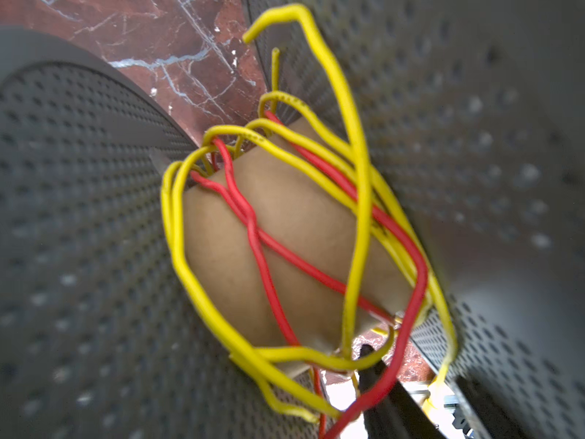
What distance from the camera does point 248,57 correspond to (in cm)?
17.3

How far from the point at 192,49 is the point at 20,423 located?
7.46 inches

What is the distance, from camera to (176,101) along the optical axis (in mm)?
174

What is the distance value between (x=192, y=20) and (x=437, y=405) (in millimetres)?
490

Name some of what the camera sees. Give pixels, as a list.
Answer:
- spool (215,258)

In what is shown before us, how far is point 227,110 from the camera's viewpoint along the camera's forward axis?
182 millimetres

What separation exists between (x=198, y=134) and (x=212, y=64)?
46 millimetres

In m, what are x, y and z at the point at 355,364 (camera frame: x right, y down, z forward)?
(0.018, 0.037, 0.068)

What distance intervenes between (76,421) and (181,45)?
0.190 meters

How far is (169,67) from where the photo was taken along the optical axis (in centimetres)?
16.6

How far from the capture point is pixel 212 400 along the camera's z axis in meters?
0.061

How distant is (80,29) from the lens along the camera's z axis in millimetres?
151

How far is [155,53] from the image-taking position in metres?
0.162

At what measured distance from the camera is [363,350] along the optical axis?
0.300ft

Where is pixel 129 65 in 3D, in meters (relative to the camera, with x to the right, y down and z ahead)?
(-0.108, -0.095, 0.162)
